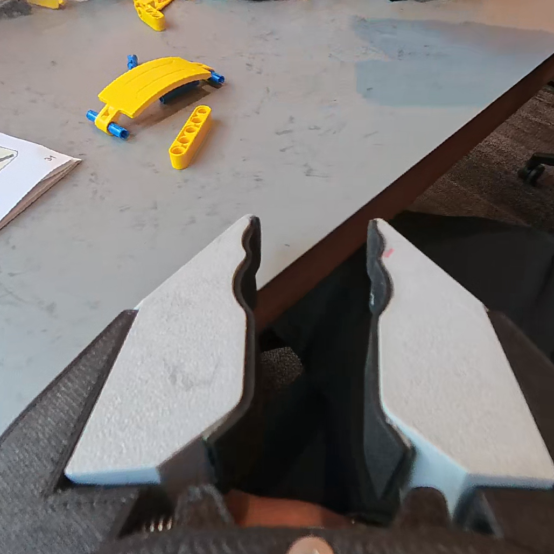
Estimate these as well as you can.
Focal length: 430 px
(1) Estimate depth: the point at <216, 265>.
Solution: 10.9 centimetres
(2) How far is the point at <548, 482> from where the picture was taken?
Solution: 6.0 centimetres
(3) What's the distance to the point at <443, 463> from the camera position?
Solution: 6.3 centimetres
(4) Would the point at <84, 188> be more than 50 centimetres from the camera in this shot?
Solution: no
